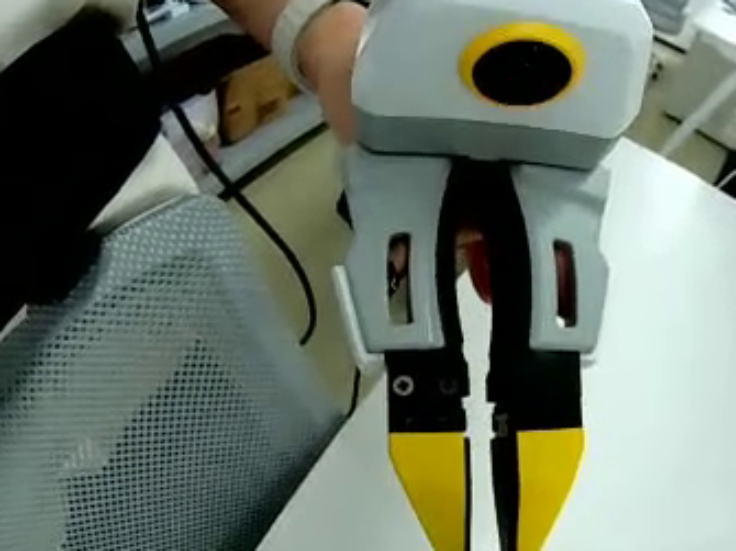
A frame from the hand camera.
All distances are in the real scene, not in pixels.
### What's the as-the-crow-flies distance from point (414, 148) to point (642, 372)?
about 26.3cm

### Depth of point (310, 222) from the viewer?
about 147.6cm

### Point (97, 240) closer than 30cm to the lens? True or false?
true

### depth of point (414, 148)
about 12.9cm

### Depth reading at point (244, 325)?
about 23.6cm

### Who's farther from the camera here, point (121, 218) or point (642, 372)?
point (642, 372)

